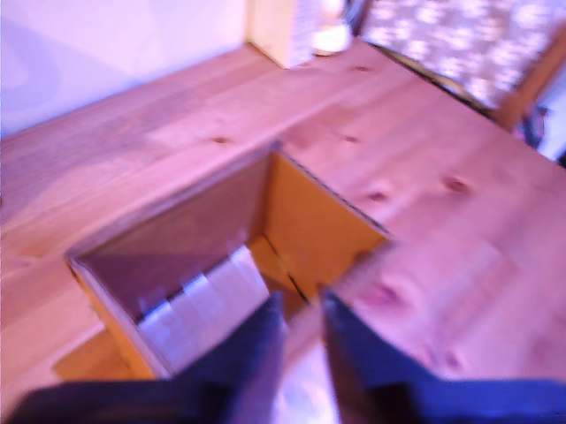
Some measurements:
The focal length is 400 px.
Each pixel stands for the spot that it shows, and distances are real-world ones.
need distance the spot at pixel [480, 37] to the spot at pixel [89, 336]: 622 millimeters
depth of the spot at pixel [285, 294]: 373 millimeters
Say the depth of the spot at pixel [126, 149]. 483 millimeters
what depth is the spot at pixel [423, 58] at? 637 millimeters
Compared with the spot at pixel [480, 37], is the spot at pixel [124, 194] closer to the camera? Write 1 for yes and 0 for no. 1
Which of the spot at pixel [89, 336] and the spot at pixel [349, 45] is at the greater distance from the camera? The spot at pixel [349, 45]
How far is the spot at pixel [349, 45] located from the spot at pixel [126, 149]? 405 millimeters
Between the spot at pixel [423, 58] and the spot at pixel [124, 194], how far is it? 497 millimeters
